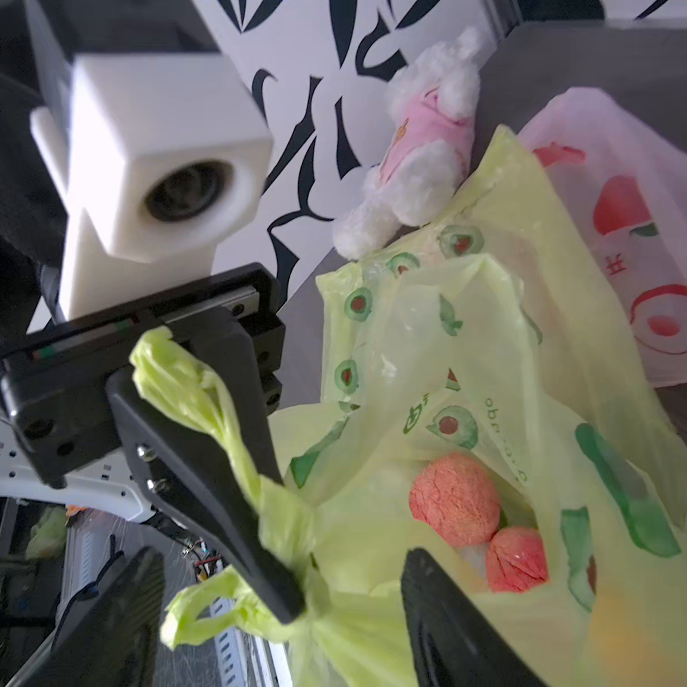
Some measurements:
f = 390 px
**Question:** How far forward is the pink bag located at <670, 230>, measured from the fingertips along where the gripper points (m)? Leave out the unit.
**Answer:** 0.223

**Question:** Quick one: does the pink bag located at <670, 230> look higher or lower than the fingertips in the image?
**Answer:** higher

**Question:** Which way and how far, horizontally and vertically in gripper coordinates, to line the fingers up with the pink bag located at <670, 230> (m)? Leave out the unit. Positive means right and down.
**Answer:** 0.270, -0.034

